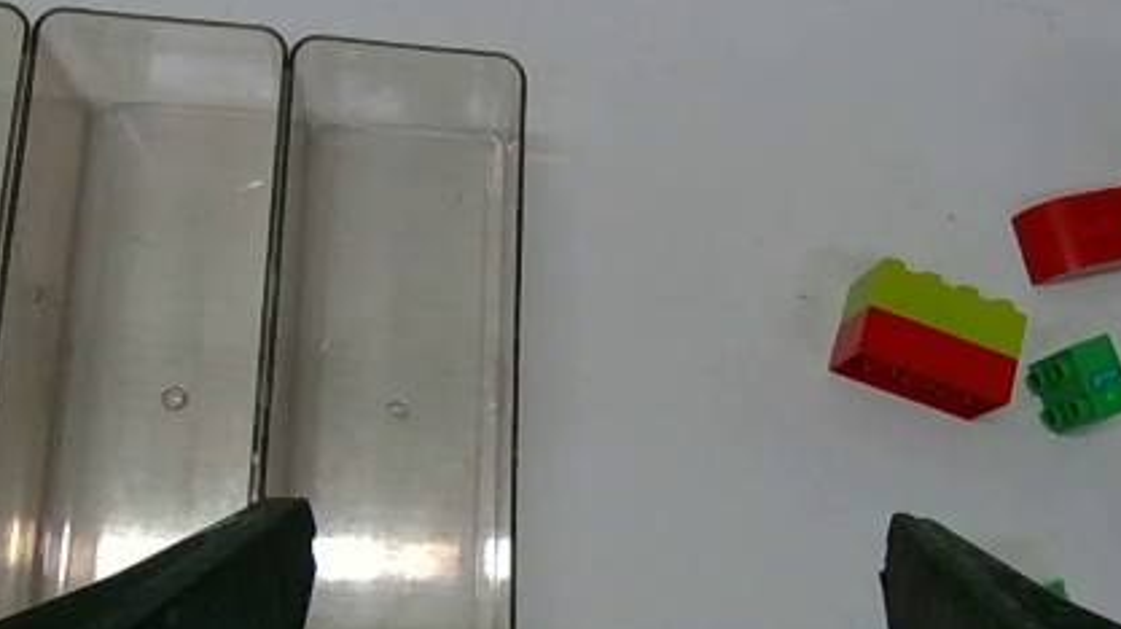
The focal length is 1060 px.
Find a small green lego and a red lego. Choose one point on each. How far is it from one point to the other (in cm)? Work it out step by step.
Small green lego: at (1079, 383), depth ≈ 41.3 cm
Red lego: at (1079, 235), depth ≈ 43.7 cm
Offset across the image ≈ 6.3 cm
Depth offset = 43.7 − 41.3 = 2.4 cm
Straight-line distance = √(offset across the image² + depth offset²) = √(6.3² + 2.4²) = 6.7 cm
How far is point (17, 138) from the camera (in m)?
0.322
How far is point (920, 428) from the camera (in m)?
0.425
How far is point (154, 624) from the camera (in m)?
0.102
